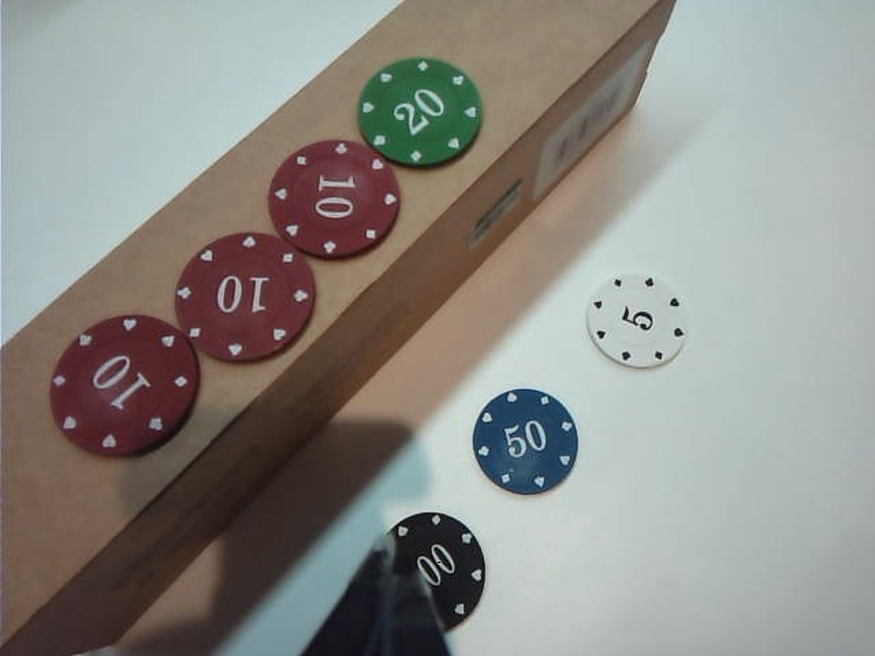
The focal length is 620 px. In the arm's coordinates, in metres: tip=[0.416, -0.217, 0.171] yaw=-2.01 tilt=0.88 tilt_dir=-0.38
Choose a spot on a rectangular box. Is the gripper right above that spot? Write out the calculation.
Rectangular box: at (101, 532)
Going straight down, the gripper lands at: (446, 575)
Offset right in the picture ~ -0.083 m
Offset up in the picture ~ 0.009 m
Picture right, in the arm's axes = (cos(yaw), sin(yaw)) = (cos(-2.01), sin(-2.01)) = (-0.425, -0.905)
Picture up, in the arm's axes = (-sin(yaw), cos(yaw)) = (0.905, -0.425)
Move = offset right * picture right + offset up * picture up = -0.083 * (-0.425, -0.905) + 0.009 * (0.905, -0.425) = (0.043, 0.071) m
Goal = tip + move = (0.416, -0.217) + (0.043, 0.071) = (0.459, -0.146) m
Distance to move = sqrt(0.043**2 + 0.071**2) = 0.083 m
Lined up (within 0.02 m)? 0.083 >= 0.02, so no
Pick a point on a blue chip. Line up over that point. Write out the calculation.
Blue chip: at (524, 431)
Going straight down, the gripper lands at: (446, 575)
Offset right in the picture ~ 0.028 m
Offset up in the picture ~ 0.049 m
Picture right, in the arm's axes = (cos(yaw), sin(yaw)) = (cos(-2.01), sin(-2.01)) = (-0.425, -0.905)
Picture up, in the arm's axes = (-sin(yaw), cos(yaw)) = (0.905, -0.425)
Move = offset right * picture right + offset up * picture up = 0.028 * (-0.425, -0.905) + 0.049 * (0.905, -0.425) = (0.032, -0.046) m
Goal = tip + move = (0.416, -0.217) + (0.032, -0.046) = (0.448, -0.263) m
Distance to move = sqrt(0.032**2 + (-0.046)**2) = 0.056 m
Lined up before moving (within 0.02 m)? 0.056 >= 0.02, so no
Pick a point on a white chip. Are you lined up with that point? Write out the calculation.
White chip: at (636, 317)
Going straight down, the gripper lands at: (446, 575)
Offset right in the picture ~ 0.073 m
Offset up in the picture ~ 0.095 m
Picture right, in the arm's axes = (cos(yaw), sin(yaw)) = (cos(-2.01), sin(-2.01)) = (-0.425, -0.905)
Picture up, in the arm's axes = (-sin(yaw), cos(yaw)) = (0.905, -0.425)
Move = offset right * picture right + offset up * picture up = 0.073 * (-0.425, -0.905) + 0.095 * (0.905, -0.425) = (0.055, -0.106) m
Goal = tip + move = (0.416, -0.217) + (0.055, -0.106) = (0.471, -0.323) m
Distance to move = sqrt(0.055**2 + (-0.106)**2) = 0.119 m
Lined up (within 0.02 m)? 0.119 >= 0.02, so no
